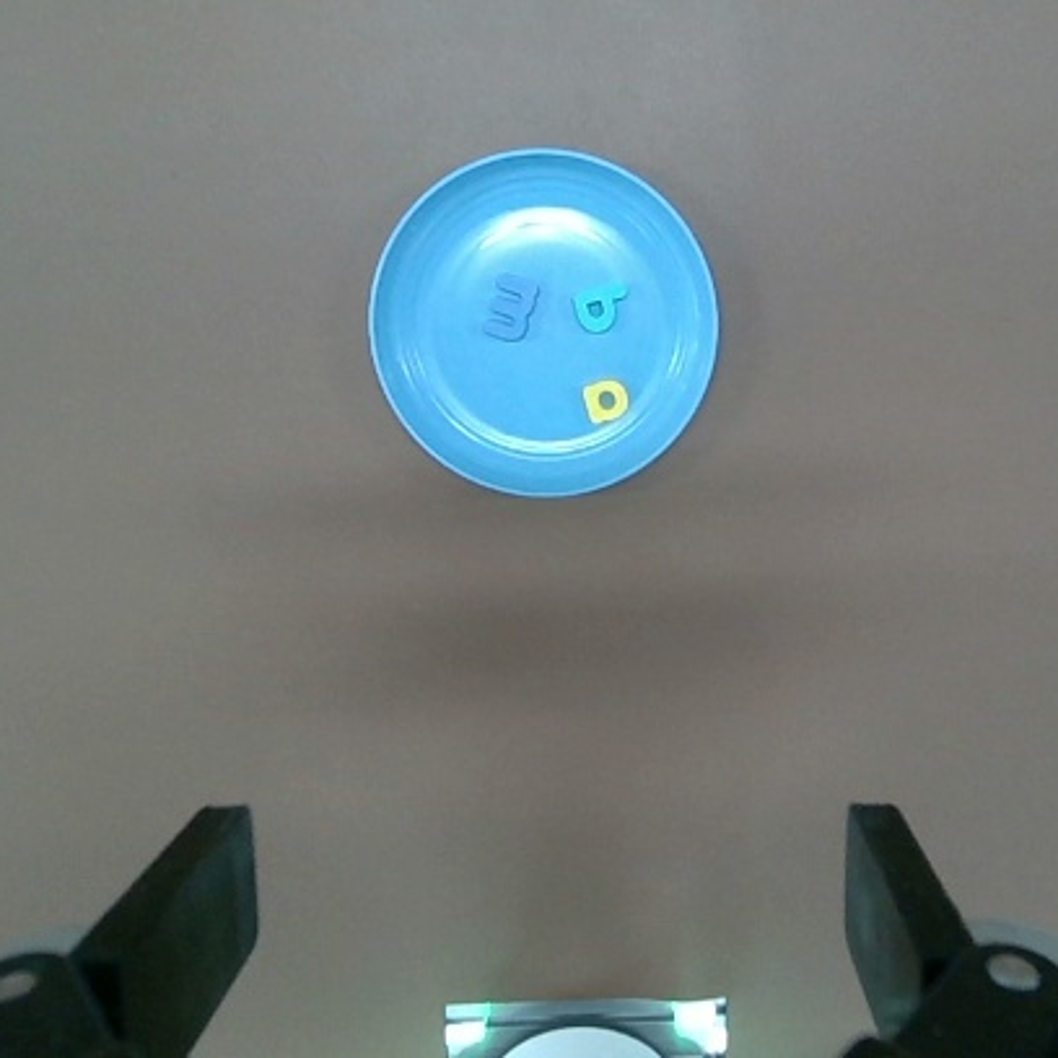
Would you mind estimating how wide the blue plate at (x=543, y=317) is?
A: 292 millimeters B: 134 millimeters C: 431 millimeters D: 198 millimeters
D: 198 millimeters
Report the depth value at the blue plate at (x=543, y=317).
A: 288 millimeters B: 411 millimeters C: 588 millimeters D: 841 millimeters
C: 588 millimeters
